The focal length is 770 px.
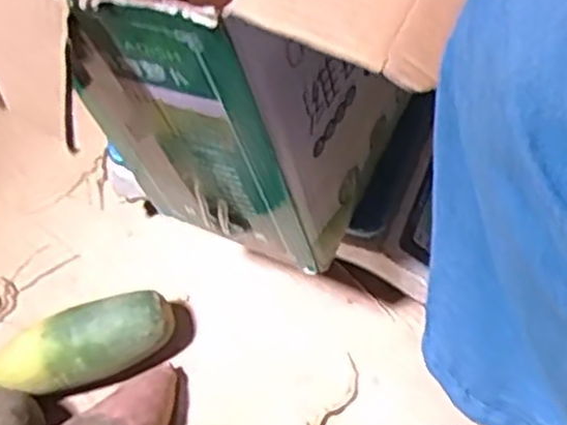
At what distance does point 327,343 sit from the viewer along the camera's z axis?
0.64m

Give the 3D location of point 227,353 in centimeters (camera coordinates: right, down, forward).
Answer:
(-4.3, 11.3, 65.1)

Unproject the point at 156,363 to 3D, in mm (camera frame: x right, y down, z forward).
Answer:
(-97, 118, 648)

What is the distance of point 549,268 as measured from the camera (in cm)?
25.4

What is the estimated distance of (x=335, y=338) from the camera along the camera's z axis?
63.8cm

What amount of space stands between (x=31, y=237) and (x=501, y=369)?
0.48 meters

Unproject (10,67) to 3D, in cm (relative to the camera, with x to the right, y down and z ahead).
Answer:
(-12.8, -7.0, 39.2)

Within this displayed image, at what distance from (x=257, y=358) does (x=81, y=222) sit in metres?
0.21

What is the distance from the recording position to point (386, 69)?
0.30 metres

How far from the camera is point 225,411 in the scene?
2.049ft

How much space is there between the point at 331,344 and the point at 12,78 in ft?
1.11

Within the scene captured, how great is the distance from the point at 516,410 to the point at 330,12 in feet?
0.74

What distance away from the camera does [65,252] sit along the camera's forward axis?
0.71 meters

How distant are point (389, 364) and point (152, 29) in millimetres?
371

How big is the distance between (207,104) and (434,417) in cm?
33.0

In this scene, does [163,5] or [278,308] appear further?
[278,308]

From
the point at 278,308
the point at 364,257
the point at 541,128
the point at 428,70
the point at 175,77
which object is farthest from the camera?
the point at 278,308

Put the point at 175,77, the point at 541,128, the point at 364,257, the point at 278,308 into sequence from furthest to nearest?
the point at 278,308 → the point at 364,257 → the point at 175,77 → the point at 541,128

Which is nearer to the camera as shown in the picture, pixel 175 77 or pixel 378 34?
pixel 378 34

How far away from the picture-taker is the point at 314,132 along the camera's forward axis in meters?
0.44

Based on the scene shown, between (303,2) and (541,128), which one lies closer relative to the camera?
(541,128)

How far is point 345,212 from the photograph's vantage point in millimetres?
537

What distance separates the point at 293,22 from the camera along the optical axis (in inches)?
12.27
